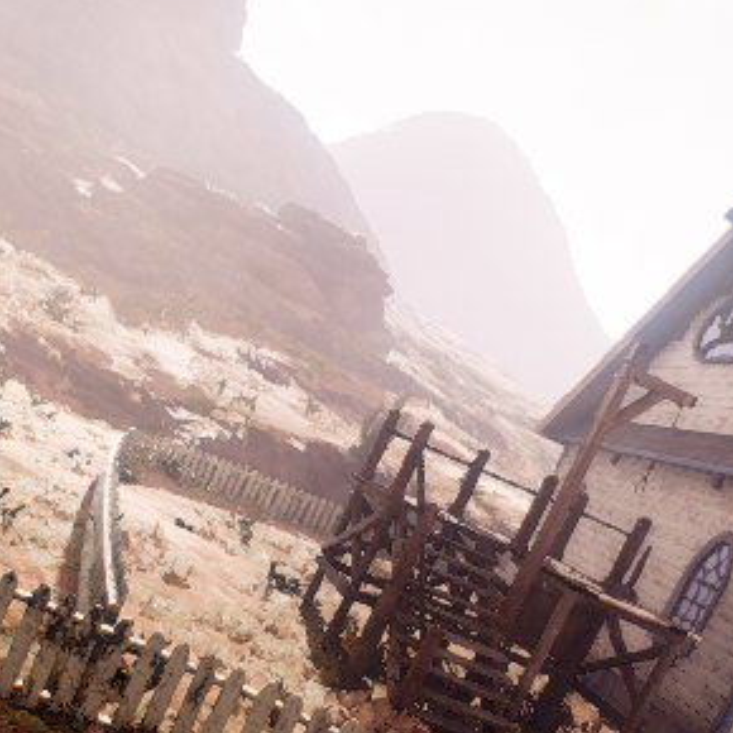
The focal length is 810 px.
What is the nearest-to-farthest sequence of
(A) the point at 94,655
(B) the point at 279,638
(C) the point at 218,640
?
(A) the point at 94,655, (C) the point at 218,640, (B) the point at 279,638

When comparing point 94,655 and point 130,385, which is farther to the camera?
point 130,385

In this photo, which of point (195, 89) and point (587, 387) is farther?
point (195, 89)

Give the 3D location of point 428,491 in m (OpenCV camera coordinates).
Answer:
(1.86, 4.30, 27.75)

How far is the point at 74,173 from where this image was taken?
47.1 m

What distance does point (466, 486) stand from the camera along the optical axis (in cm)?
1341

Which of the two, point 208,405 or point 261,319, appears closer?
point 208,405

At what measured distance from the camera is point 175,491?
1837 cm

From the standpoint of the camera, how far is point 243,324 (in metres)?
39.4

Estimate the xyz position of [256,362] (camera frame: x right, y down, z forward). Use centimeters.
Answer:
(-482, -7, 3412)

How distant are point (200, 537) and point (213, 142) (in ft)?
198

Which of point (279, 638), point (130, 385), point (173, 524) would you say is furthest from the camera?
point (130, 385)

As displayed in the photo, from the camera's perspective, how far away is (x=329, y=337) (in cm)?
4790

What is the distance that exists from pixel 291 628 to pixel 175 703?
165 inches

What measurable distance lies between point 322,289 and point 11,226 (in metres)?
20.5

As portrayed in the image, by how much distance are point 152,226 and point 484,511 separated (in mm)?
25454

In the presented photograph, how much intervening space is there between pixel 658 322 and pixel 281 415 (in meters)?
12.5

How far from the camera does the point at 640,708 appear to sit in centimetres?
1096

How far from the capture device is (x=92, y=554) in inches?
389

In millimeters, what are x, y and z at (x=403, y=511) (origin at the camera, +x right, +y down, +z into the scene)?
(436, 2079, 11516)

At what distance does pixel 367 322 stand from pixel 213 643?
158 feet

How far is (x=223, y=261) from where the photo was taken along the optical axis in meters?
46.7

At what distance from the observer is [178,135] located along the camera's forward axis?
6653cm
